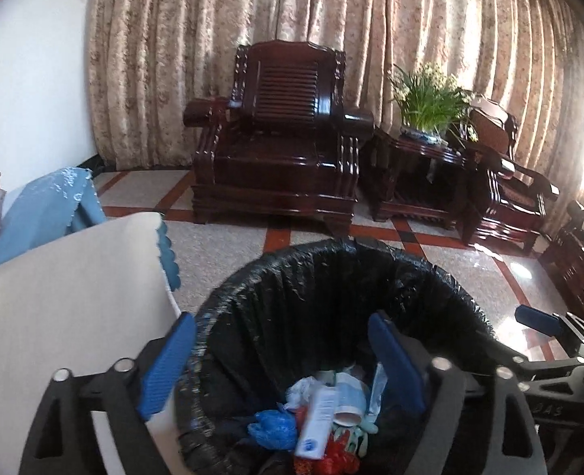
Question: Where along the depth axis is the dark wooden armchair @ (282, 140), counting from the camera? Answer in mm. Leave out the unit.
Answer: 1347

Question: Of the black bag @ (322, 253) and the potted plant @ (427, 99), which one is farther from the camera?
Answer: potted plant

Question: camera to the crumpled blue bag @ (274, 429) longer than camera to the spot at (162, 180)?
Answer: Nope.

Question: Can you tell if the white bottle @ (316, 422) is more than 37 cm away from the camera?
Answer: Nope.

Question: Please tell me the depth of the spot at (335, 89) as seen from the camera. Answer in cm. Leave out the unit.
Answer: 132.1

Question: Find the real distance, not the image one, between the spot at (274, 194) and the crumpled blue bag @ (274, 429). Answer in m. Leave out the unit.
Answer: 0.957

